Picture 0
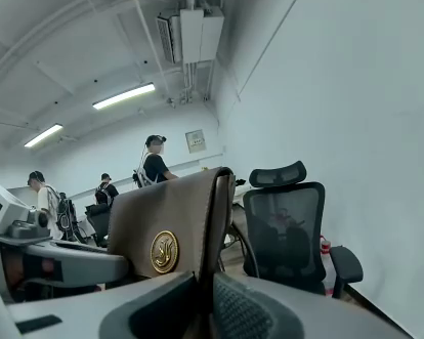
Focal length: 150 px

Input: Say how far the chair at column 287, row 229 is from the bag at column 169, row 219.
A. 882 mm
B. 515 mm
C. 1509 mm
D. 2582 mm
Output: A
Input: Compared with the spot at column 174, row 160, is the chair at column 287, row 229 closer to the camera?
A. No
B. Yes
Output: B
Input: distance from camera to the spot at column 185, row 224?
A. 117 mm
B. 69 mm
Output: A
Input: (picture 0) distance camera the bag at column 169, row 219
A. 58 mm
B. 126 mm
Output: B
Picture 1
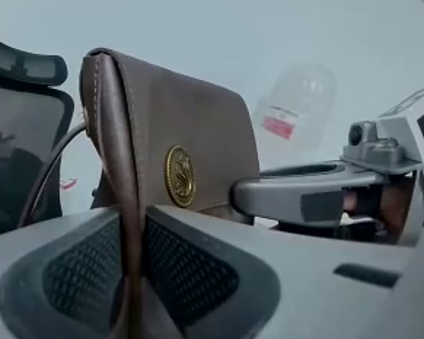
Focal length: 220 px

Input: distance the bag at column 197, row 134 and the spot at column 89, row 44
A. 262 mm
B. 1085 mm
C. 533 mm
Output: B
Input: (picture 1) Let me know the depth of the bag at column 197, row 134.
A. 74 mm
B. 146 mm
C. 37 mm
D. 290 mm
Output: B
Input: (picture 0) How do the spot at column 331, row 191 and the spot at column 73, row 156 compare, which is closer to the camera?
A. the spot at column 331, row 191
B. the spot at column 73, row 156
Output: A
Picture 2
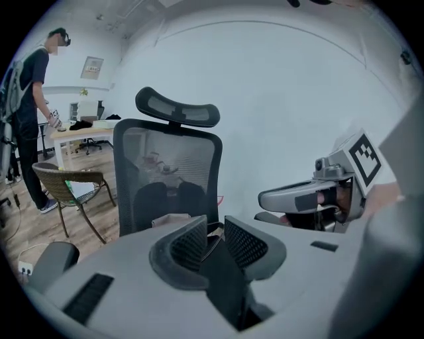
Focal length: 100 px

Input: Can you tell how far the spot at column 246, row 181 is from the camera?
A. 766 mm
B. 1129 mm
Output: A
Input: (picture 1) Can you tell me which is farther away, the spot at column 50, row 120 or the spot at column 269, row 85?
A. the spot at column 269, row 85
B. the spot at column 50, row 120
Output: A
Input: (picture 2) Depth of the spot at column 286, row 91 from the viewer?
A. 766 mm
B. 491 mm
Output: B
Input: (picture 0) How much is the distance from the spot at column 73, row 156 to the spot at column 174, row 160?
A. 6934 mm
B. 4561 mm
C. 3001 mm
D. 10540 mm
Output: C
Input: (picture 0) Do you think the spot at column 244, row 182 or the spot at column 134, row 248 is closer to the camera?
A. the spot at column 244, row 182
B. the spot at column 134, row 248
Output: B
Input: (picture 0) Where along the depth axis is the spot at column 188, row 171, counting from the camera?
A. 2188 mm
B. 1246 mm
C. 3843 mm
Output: C
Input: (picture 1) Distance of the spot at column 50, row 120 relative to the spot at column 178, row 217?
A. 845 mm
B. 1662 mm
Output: A
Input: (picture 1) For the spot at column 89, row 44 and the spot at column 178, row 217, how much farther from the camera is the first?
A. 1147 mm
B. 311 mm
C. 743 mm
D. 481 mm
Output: C
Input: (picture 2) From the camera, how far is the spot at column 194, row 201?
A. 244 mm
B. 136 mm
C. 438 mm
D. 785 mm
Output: C
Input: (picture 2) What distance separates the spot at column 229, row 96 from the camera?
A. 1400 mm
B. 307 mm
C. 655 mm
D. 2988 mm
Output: C
